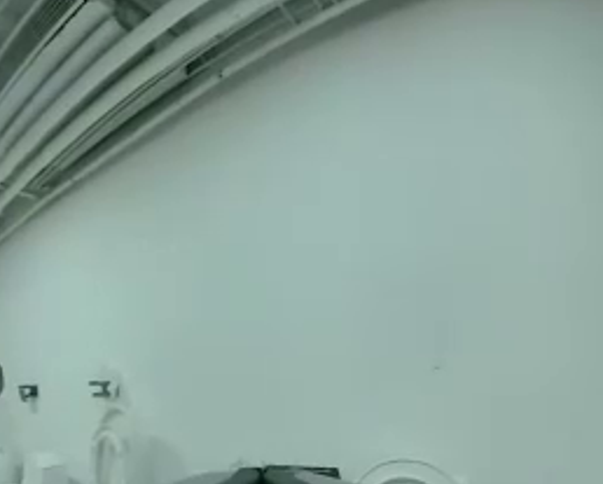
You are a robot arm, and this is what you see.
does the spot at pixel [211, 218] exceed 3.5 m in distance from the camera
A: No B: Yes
A
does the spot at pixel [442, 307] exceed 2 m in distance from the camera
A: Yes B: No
B
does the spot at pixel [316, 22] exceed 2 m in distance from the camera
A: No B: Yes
A
